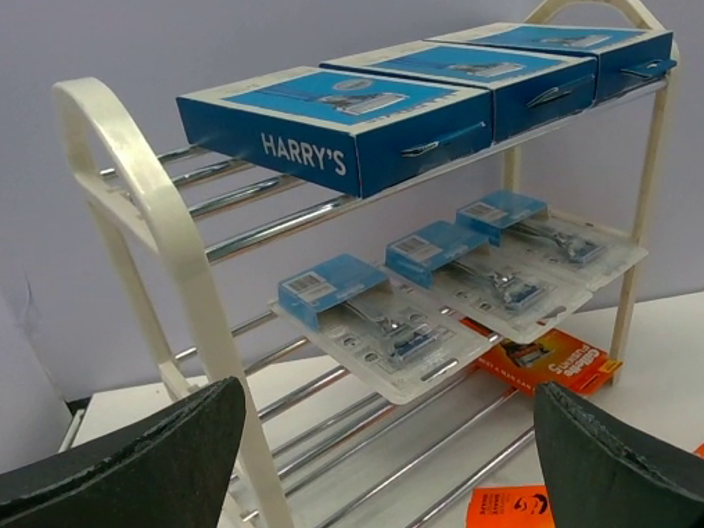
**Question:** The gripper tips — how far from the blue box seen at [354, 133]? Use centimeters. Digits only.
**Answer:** 16.3

